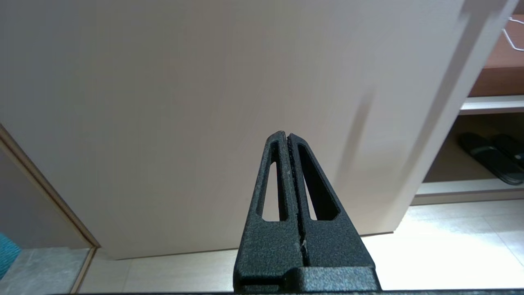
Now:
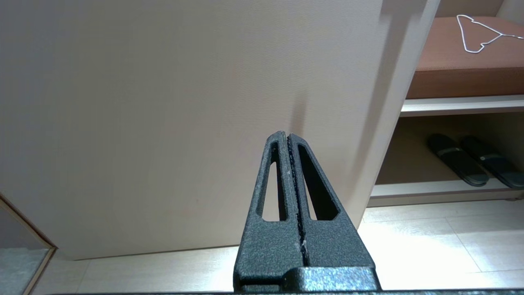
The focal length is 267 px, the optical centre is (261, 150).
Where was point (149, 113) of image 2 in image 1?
[217, 111]
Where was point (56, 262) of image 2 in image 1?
[98, 261]
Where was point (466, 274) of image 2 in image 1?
[512, 273]
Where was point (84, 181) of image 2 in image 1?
[140, 180]
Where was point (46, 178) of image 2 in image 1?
[104, 177]
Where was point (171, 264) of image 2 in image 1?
[215, 263]
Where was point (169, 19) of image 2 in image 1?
[254, 17]
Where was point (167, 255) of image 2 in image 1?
[209, 255]
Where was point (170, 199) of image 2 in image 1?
[222, 198]
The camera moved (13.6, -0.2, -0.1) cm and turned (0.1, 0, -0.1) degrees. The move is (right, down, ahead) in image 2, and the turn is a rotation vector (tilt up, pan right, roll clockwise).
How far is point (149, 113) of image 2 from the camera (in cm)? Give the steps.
Same point in image 1: (217, 111)
Lens distortion: small
Without the rotation = (217, 111) rotated by (-0.1, 0, 0.1) degrees = (217, 111)
Shift in x = 217 - 149 = 68 px
Pixels from centre = 217 - 261 = -44 px
Depth = (focal length * move right - pixels from centre * move ahead) / shift = (267 * 13.6 - (-44) * (-0.1)) / 68 = (3631.2 - 4.4) / 68 = 3626.8 / 68 = 53.3 cm
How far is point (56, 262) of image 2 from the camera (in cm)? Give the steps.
Same point in image 1: (98, 261)
Lens distortion: small
Without the rotation = (98, 261) rotated by (-0.1, 0, 0.1) degrees = (98, 261)
Shift in x = 98 - 56 = 42 px
Pixels from centre = 98 - 261 = -163 px
Depth = (focal length * move right - pixels from centre * move ahead) / shift = (267 * 13.6 - (-163) * (-0.1)) / 42 = (3631.2 - 16.3) / 42 = 3614.9 / 42 = 86.1 cm
